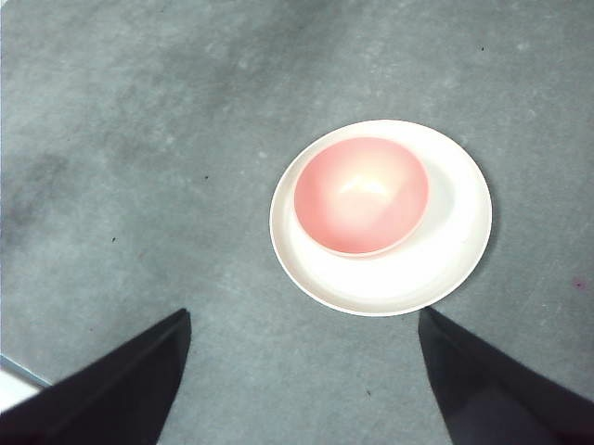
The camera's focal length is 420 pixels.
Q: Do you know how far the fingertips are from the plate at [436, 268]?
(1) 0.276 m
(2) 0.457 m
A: 1
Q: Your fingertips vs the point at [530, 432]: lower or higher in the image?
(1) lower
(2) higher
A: 2
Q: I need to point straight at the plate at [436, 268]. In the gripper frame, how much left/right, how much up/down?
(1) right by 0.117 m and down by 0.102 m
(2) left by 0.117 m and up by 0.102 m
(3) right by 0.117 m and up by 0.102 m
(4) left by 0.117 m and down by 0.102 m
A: 1
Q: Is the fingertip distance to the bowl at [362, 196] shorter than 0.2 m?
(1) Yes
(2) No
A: 2
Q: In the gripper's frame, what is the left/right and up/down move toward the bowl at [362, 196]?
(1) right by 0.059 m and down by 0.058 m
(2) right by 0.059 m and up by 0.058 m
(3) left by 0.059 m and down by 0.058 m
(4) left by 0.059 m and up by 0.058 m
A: 1
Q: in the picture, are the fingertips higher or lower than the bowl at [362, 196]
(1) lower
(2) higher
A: 1
